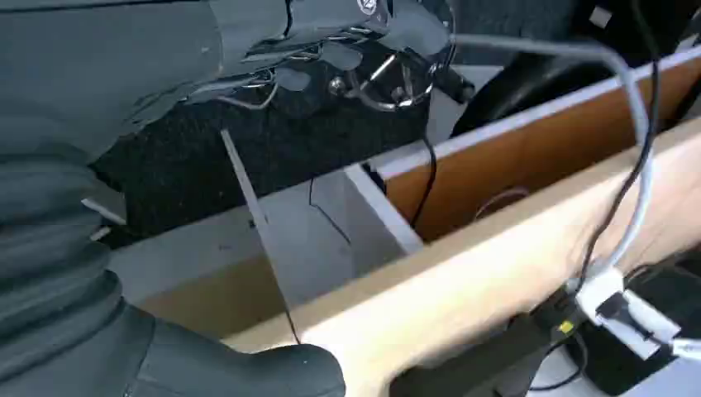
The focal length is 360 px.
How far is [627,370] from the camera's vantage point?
1.801 feet

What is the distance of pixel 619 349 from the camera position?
1.854 feet

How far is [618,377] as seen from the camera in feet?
1.79

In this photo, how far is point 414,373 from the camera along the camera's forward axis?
1.008 feet

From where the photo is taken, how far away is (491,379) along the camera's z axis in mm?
299

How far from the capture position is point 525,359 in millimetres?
312
